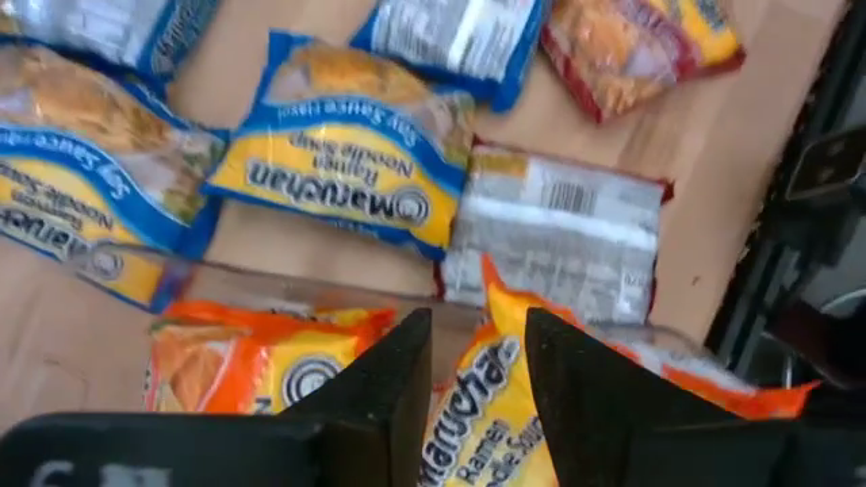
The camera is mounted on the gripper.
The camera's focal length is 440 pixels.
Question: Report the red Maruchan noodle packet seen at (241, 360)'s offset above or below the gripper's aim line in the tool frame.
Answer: Move 5.0 cm down.

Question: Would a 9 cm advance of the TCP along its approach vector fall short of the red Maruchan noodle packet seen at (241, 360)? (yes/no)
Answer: No.

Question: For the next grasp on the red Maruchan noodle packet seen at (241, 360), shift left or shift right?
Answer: Left, that's it.

